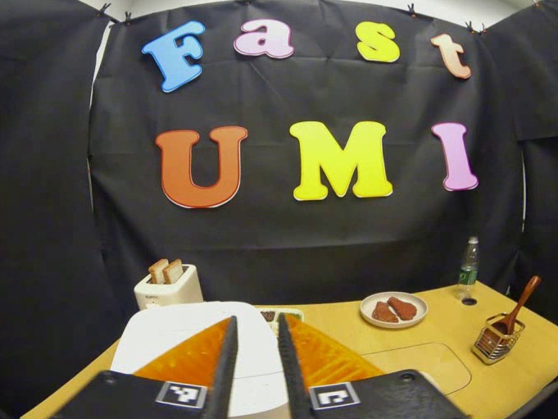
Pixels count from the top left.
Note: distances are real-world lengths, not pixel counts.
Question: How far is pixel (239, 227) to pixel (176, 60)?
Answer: approx. 707 millimetres

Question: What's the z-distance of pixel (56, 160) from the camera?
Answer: approx. 572 millimetres

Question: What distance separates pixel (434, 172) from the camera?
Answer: approx. 769 millimetres

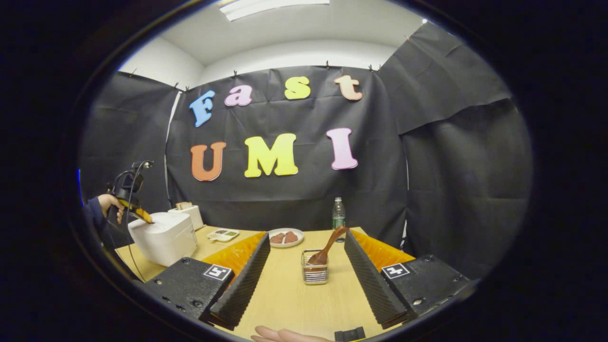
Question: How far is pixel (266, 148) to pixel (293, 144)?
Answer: approx. 183 millimetres

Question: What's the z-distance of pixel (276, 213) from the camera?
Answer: approx. 927 millimetres

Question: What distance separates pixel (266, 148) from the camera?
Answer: approx. 959 millimetres

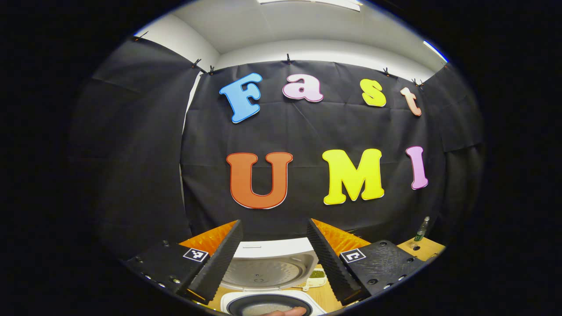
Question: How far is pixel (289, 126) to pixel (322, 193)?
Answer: approx. 371 millimetres

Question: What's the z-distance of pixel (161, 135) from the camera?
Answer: approx. 466 millimetres

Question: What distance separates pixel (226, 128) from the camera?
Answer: approx. 634 millimetres

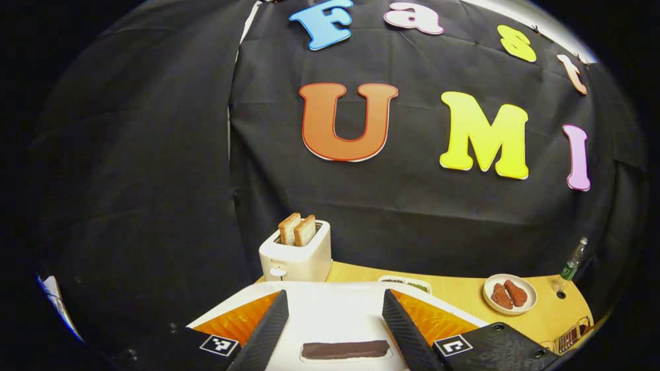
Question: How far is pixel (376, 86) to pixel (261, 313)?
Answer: approx. 652 millimetres

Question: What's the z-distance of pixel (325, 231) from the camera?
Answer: approx. 487 millimetres

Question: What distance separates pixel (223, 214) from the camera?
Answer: approx. 660 millimetres

